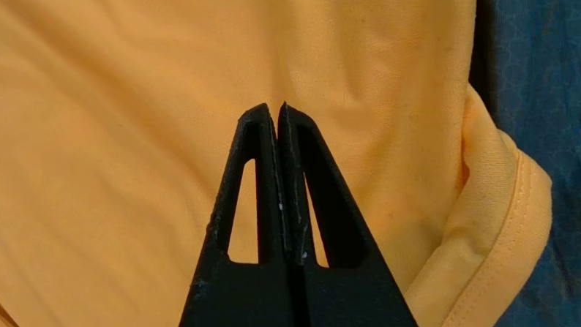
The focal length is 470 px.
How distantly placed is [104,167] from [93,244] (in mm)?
41

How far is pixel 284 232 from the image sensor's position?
0.094 metres

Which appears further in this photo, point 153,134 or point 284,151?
point 153,134

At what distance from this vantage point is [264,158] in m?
0.104

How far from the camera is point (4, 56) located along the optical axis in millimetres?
231

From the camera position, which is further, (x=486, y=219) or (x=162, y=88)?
(x=162, y=88)

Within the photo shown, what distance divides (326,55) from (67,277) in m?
0.173

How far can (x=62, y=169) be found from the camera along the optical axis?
0.756ft

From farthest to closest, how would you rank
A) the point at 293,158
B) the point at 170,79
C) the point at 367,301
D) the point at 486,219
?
the point at 170,79 → the point at 486,219 → the point at 293,158 → the point at 367,301

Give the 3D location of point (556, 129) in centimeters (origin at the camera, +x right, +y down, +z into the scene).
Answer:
(9.7, -1.3, 18.8)

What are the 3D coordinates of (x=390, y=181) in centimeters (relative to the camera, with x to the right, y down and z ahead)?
(3.8, 0.7, 19.0)

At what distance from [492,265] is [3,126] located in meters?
0.234

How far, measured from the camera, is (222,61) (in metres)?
0.208

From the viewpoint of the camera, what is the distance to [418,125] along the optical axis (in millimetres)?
182

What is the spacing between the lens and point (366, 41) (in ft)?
0.612

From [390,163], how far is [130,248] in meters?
0.131

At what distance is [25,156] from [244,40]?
0.132 metres

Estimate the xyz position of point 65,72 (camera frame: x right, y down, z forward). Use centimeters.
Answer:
(-11.4, -4.6, 22.6)

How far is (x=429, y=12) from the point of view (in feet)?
0.571

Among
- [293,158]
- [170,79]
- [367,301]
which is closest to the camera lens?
[367,301]

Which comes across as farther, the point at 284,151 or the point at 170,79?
the point at 170,79

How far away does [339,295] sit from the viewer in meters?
0.082

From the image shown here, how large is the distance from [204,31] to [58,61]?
81mm
